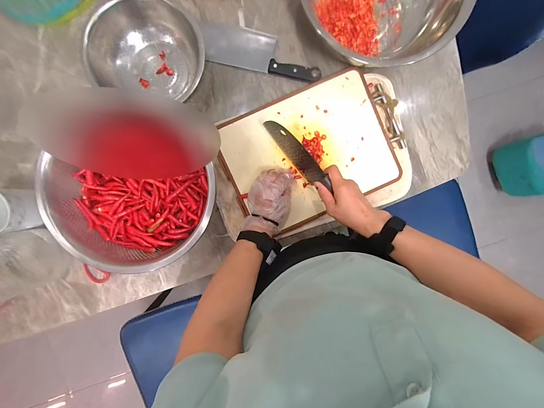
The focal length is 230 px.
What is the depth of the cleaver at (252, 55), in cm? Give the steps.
Opposite edges: (203, 45), (319, 69)
True size ≈ 25.1 cm
Apparent size = √((319 - 203)² + (69 - 45)²) = 118 px
Depth = focal length × true size / apparent size = 230 × 25.1 / 118 = 48.9 cm
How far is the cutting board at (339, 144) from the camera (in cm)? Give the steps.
Opposite edges: (232, 185), (382, 121)
True size ≈ 34.6 cm
Apparent size = √((382 - 232)² + (185 - 121)²) = 163 px
Depth = focal length × true size / apparent size = 230 × 34.6 / 163 = 48.8 cm
